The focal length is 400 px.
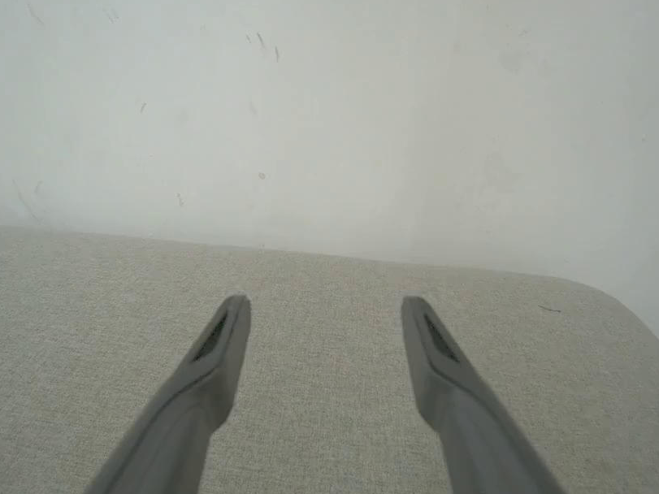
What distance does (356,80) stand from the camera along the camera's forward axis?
0.468m

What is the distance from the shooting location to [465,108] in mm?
470

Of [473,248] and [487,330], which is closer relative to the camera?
[487,330]

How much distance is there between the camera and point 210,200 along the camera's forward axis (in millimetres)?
575

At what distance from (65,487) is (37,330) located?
0.477ft

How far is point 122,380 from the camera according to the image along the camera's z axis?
0.268 metres

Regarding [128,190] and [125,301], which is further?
[128,190]

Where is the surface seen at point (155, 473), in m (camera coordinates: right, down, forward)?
(-0.028, 0.036, 0.062)

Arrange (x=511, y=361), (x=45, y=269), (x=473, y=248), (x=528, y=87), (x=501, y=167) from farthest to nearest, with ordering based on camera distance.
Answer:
(x=473, y=248), (x=501, y=167), (x=528, y=87), (x=45, y=269), (x=511, y=361)

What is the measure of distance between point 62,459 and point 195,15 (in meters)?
0.447

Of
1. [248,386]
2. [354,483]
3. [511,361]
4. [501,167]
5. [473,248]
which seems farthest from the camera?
[473,248]

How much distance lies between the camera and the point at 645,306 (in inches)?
22.69

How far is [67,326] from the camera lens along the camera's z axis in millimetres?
310

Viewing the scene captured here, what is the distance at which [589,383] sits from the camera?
309mm

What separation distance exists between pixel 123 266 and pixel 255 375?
209 mm

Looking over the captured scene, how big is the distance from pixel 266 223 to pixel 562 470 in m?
0.451

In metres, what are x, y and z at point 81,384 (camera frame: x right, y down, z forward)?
(-0.166, 0.092, 0.263)

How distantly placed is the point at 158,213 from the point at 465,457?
1.987 ft

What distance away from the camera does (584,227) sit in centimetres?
52.9

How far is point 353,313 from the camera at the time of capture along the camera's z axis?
0.354 metres

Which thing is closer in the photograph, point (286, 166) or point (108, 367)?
point (108, 367)

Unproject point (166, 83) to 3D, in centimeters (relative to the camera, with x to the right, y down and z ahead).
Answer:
(-20.2, -20.2, 49.5)

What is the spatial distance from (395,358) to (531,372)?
4.25 inches
